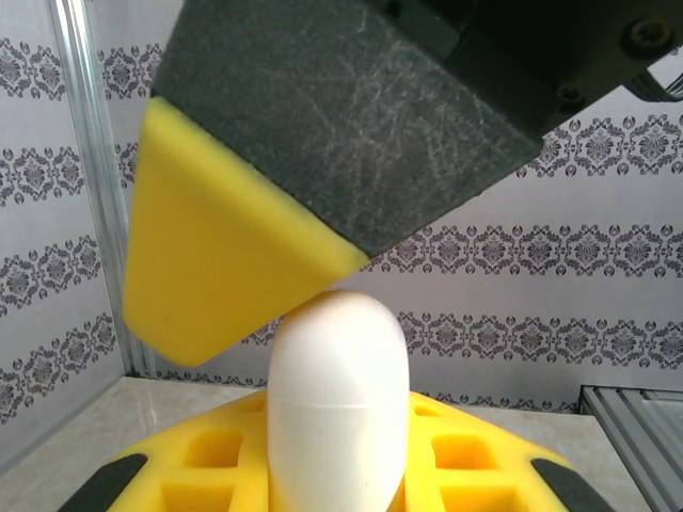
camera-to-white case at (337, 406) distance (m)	0.05
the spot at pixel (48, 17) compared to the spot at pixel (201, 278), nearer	spot at pixel (201, 278)
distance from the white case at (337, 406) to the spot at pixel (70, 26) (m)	0.75
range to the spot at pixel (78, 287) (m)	0.64
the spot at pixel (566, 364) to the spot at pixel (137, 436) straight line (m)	0.60
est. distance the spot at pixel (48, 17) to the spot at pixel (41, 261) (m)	0.34
